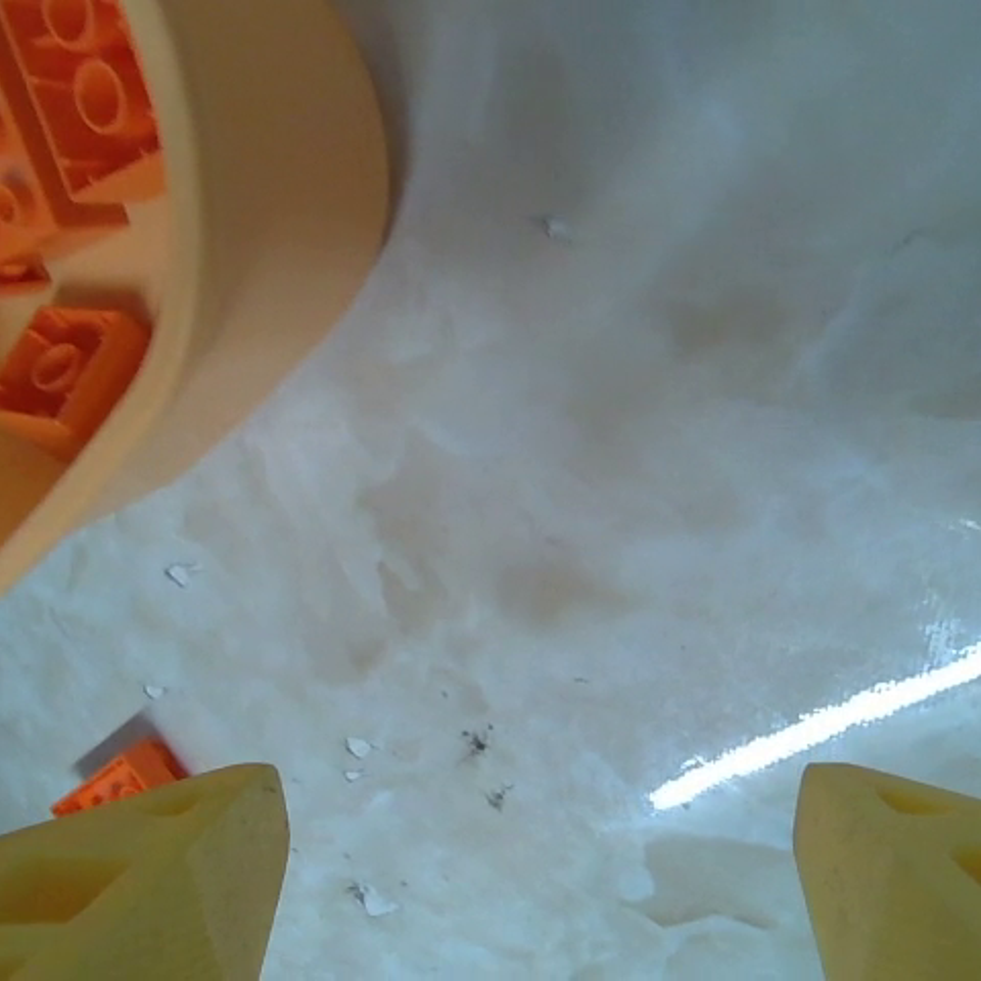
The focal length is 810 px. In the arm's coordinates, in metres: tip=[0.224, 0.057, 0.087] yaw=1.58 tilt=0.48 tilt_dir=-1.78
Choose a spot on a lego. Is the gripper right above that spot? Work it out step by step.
Lego: at (15, 213)
Going straight down, the gripper lands at: (716, 555)
Offset right in the image ≈ -0.157 m
Offset up in the image ≈ 0.064 m
Image right, in the arm's axes = (cos(yaw), sin(yaw)) = (cos(1.58), sin(1.58)) = (-0.009, 1.000)
Image up, in the arm's axes = (-sin(yaw), cos(yaw)) = (-1.000, -0.009)
Move = offset right × image right + offset up × image up = -0.157 × (-0.009, 1.000) + 0.064 × (-1.000, -0.009) = (-0.063, -0.158) m
Target = tip + move = (0.224, 0.057) + (-0.063, -0.158) = (0.161, -0.101) m
Distance to move = √((-0.063)² + (-0.158)²) = 0.170 m
Lined up (within 0.02 m)? 0.170 ≥ 0.02, so no
